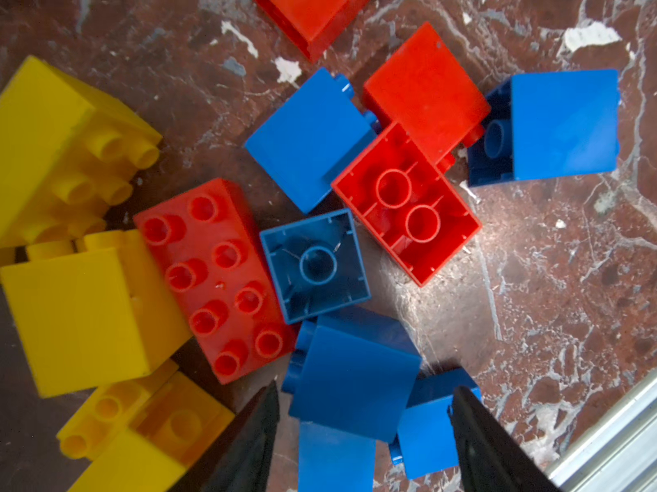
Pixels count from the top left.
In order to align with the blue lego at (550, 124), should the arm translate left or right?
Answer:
The blue lego at (550, 124)? right.
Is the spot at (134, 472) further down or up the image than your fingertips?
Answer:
The spot at (134, 472) is further down in the image.
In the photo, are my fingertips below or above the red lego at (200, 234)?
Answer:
In the photo, the fingertips are below the red lego at (200, 234).
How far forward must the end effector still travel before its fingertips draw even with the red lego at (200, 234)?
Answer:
Something like 2.6 centimetres.
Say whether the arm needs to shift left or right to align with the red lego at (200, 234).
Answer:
That's left.
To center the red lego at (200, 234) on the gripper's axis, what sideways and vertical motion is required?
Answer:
Move the gripper 5.5 centimetres to the left and 4.8 centimetres up.
